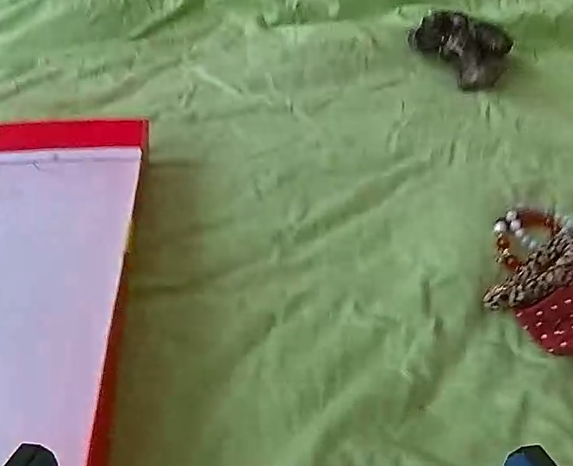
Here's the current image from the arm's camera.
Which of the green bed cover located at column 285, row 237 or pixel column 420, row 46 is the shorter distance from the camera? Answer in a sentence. Between pixel column 420, row 46 and the green bed cover located at column 285, row 237, the nearer to the camera turns out to be the green bed cover located at column 285, row 237.
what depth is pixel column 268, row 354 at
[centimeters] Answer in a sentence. Pixel column 268, row 354 appears at a camera distance of 22.7 cm.
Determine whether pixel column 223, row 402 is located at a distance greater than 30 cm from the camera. No
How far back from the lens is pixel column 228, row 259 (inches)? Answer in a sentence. Pixel column 228, row 259 sits 10.8 in from the camera.
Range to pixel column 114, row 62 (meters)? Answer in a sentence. From the lens, pixel column 114, row 62 is about 0.475 m away.
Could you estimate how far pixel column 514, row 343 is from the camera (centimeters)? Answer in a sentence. Measured from the camera, pixel column 514, row 343 is 23.8 cm away.
